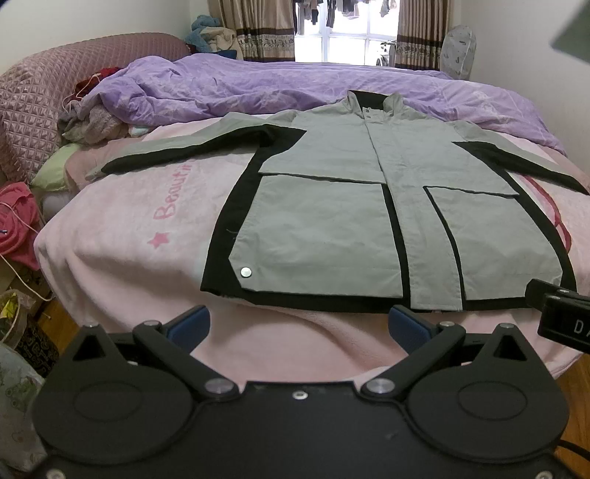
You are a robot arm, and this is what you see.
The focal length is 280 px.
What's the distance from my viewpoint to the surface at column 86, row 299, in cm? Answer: About 31.1 centimeters.
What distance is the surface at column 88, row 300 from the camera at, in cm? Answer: About 30.9 centimeters.
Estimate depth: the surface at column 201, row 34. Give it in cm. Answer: About 146.5 centimeters.
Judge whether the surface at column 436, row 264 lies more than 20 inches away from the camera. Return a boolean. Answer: False
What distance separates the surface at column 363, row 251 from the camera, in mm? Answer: About 287 millimeters.
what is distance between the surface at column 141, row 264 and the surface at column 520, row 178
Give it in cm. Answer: About 69.2 centimeters.
